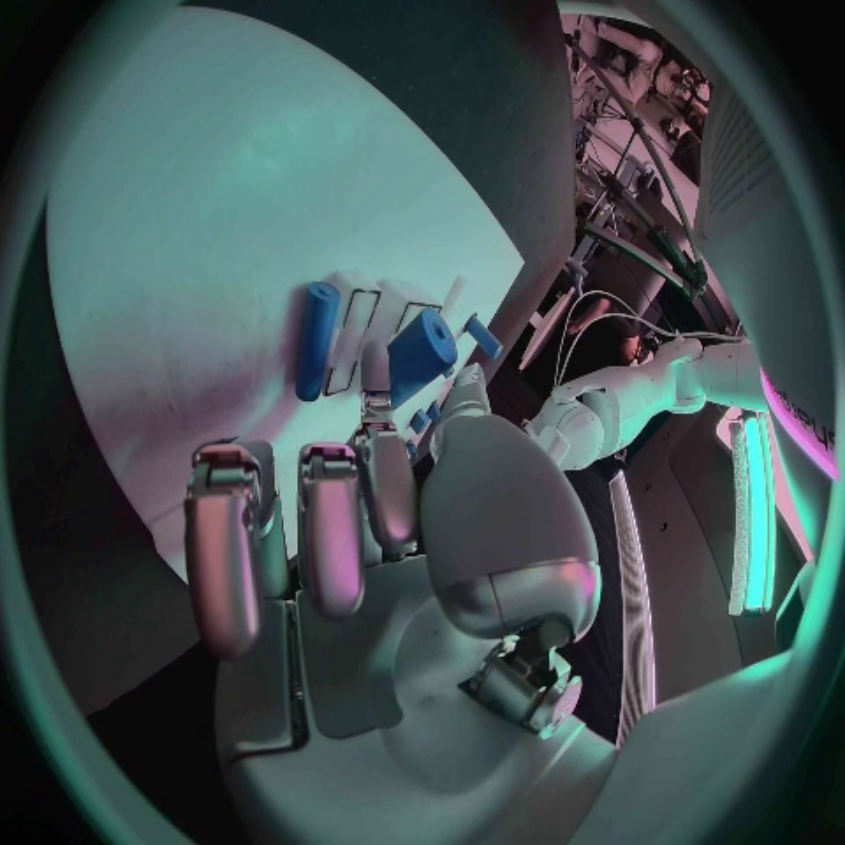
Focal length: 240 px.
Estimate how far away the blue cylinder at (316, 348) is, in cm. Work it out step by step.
Real span: about 5.2 cm
Edges: (311, 399), (324, 282)
Span in the image = sqrt((324 - 311)^2 + (399 - 282)^2) = 118 px
Distance = focal length * real span / span in the image = 240 * 5.2 / 118 = 10.6 cm
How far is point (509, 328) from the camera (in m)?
0.459
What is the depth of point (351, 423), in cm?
20.1
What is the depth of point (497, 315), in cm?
33.8
